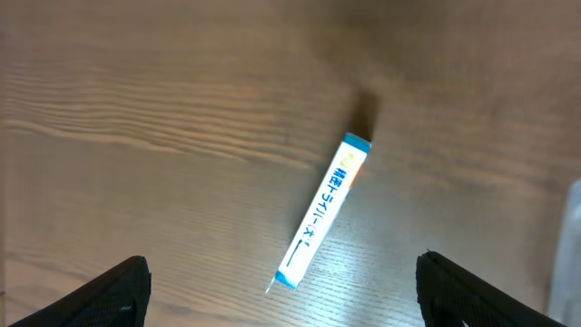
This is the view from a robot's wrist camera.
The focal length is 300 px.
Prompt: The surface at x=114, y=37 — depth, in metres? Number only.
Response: 0.364

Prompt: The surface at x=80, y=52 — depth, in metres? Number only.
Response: 0.380

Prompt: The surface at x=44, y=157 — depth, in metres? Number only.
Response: 0.408

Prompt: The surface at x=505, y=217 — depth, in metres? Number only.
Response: 0.266

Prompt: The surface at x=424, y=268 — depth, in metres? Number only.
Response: 0.090

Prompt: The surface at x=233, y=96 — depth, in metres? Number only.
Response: 0.328

